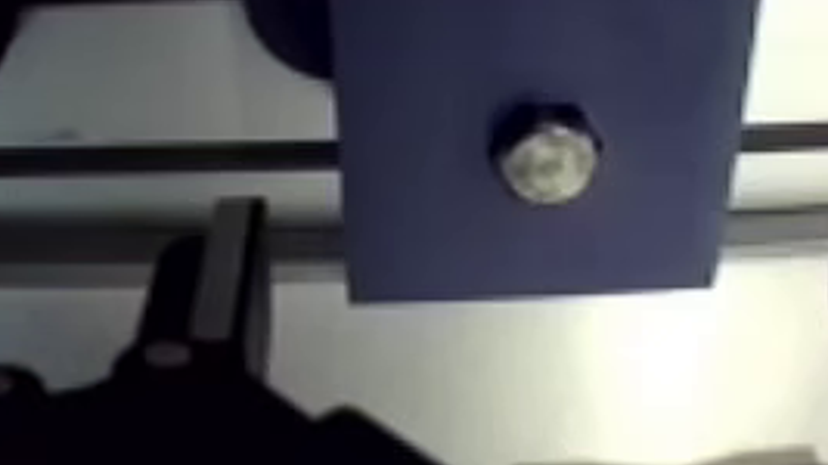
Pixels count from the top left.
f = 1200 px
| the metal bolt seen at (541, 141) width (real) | 1.8 cm. |
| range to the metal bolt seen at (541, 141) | 20.6 cm. |
